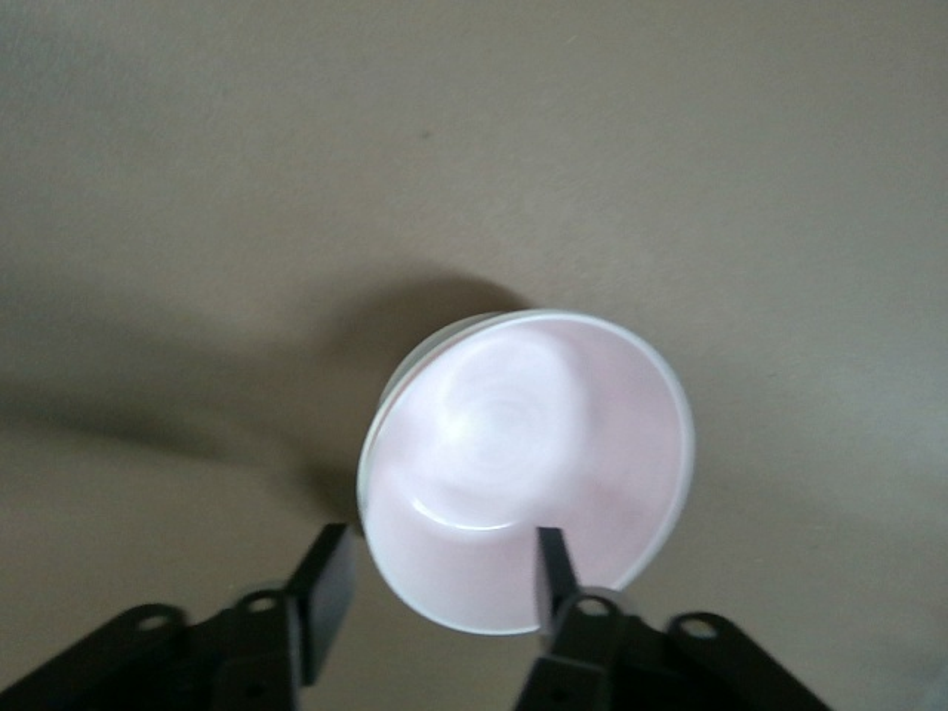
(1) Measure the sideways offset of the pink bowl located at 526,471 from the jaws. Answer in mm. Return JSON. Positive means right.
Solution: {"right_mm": 30}
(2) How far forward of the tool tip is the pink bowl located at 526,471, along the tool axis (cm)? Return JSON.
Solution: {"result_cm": 7.0}
